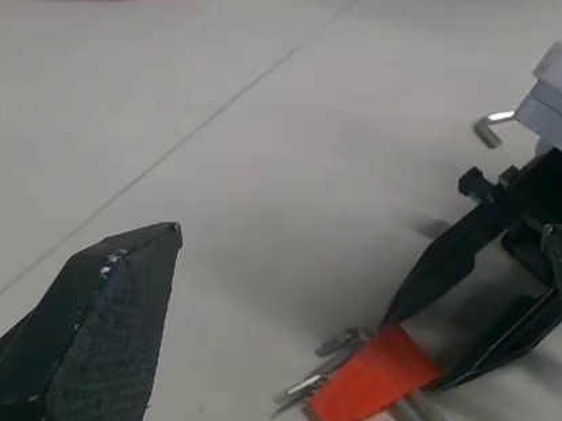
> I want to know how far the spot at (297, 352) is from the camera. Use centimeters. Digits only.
21.7
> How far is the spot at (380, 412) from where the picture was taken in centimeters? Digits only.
19.8
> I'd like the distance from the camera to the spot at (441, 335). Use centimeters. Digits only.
22.0
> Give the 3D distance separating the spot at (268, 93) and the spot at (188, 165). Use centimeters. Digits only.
8.8
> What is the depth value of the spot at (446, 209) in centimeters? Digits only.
27.2
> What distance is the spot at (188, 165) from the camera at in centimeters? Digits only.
30.9
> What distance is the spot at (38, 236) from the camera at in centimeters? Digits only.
26.8
